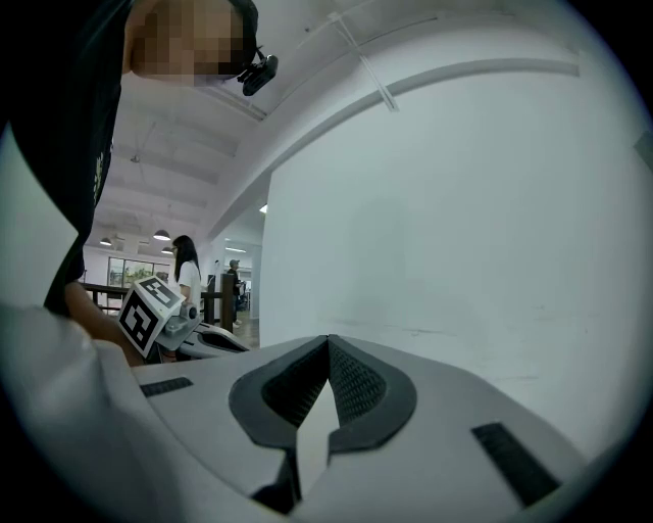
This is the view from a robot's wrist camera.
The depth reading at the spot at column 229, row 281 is 1.84 meters.
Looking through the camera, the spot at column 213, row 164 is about 2.67 meters away.
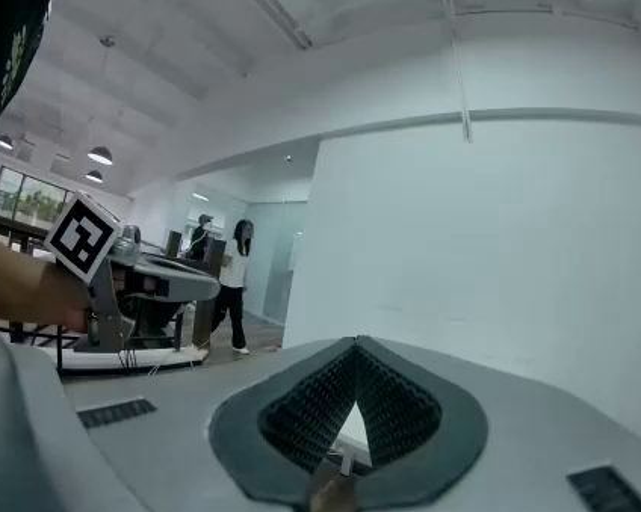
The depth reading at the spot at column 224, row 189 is 4.56 meters.
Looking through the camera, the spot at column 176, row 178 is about 3.33 meters away.
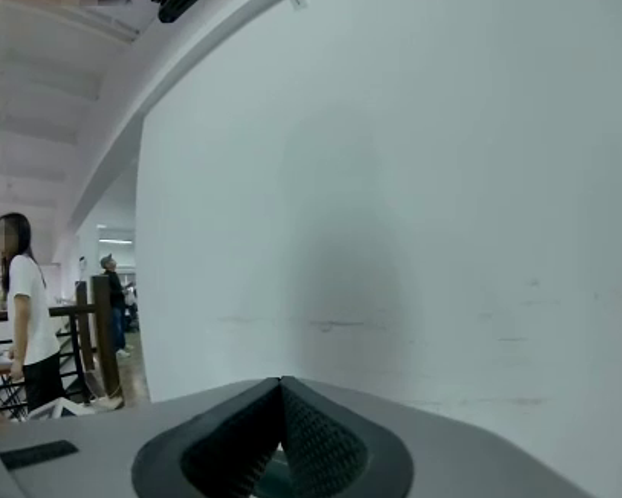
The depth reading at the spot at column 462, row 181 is 0.37 meters.
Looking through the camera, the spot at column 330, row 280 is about 0.47 meters away.
